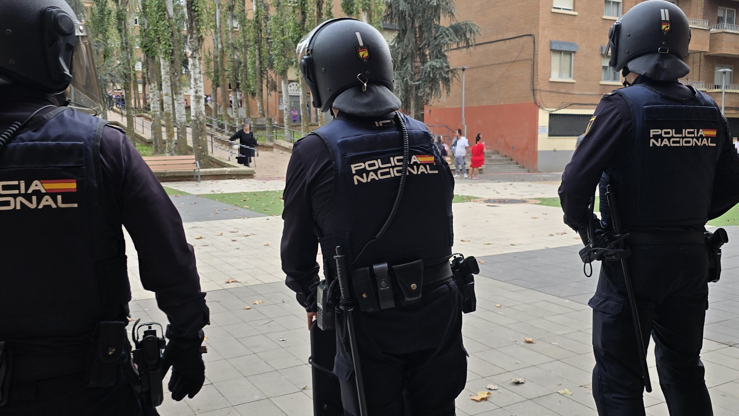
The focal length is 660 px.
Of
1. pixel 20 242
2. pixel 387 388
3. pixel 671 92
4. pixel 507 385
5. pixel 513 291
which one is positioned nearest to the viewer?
pixel 20 242

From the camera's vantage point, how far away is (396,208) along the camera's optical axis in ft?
8.21

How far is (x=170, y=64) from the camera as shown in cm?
2274

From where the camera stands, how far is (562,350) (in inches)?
202

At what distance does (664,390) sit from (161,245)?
244cm

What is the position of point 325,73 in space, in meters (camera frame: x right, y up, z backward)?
(-0.18, 0.56, -2.78)

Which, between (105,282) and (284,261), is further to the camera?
(284,261)

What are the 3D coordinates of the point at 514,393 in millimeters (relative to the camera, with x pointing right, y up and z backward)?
(948, -1215, -4303)

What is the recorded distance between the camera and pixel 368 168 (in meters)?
2.51

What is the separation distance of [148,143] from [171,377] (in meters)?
33.5

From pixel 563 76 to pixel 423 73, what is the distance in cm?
698

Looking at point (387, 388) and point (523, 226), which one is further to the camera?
point (523, 226)

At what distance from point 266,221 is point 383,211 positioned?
10136 mm

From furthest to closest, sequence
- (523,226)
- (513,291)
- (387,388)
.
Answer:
(523,226)
(513,291)
(387,388)

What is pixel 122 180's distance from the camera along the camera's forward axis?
208 centimetres

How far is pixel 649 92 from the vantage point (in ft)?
10.1

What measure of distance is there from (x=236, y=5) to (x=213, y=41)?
368cm

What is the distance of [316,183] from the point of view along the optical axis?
2.55 metres

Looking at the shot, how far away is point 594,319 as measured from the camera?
3.13 meters

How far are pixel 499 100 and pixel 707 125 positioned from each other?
30.8 metres

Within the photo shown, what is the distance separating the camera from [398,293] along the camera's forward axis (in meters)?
2.48

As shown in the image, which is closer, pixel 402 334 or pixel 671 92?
pixel 402 334

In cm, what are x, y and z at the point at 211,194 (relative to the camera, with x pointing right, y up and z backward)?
(-408, 35, -1742)
